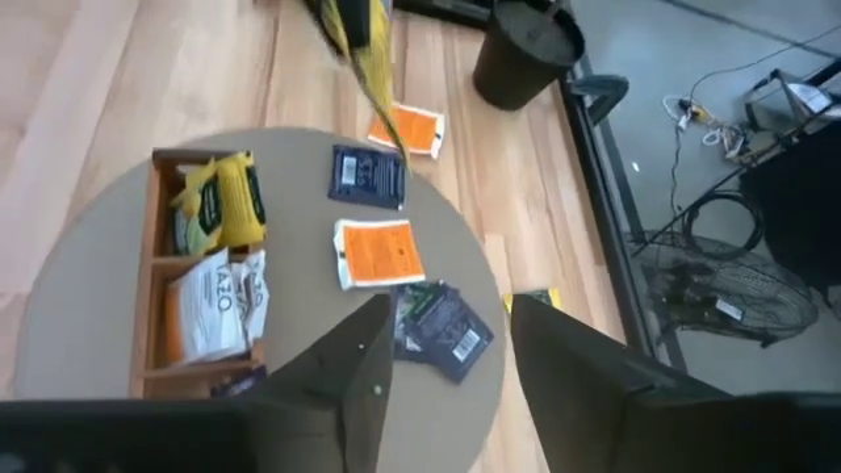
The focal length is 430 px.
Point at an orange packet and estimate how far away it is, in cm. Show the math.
Position in the image: (377, 250)
Opposite edges: (337, 254), (415, 247)
Apparent size = sqrt((415 - 337)^2 + (254 - 247)^2) = 78 px
Real size: about 7.7 cm
Distance = focal length * real size / apparent size = 430 * 7.7 / 78 = 42.4 cm
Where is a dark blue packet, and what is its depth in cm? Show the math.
Position in the image: (365, 174)
Opposite edges: (332, 173), (404, 181)
Apparent size = sqrt((404 - 332)^2 + (181 - 173)^2) = 72 px
Real size: about 7.4 cm
Distance = focal length * real size / apparent size = 430 * 7.4 / 72 = 44.2 cm
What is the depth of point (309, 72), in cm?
47.4
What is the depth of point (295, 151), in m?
0.421
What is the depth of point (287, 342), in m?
0.343
